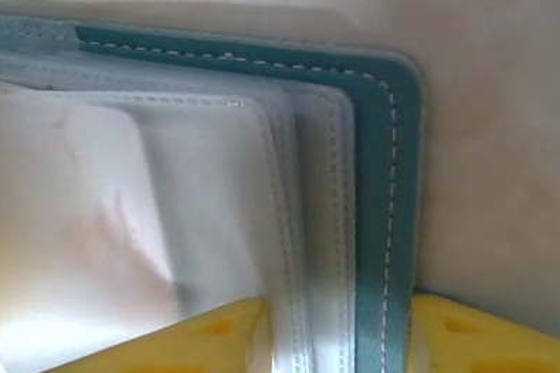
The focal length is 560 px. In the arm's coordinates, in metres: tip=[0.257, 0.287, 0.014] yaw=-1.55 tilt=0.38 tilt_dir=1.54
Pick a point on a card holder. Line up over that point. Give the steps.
Card holder: at (379, 135)
Where the gripper would land: (340, 323)
Offset right in the image ≈ 0.006 m
Offset up in the image ≈ 0.036 m
Image right, in the arm's axes = (cos(yaw), sin(yaw)) = (cos(-1.55), sin(-1.55)) = (0.021, -1.000)
Image up, in the arm's axes = (-sin(yaw), cos(yaw)) = (1.000, 0.021)
Move = offset right · image right + offset up · image up = 0.006 · (0.021, -1.000) + 0.036 · (1.000, 0.021) = (0.036, -0.005) m
Goal = tip + move = (0.257, 0.287) + (0.036, -0.005) = (0.293, 0.282) m
Distance to move = √(0.036² + (-0.005)²) = 0.036 m
Lined up before moving (within 0.02 m)? 0.036 ≥ 0.02, so no
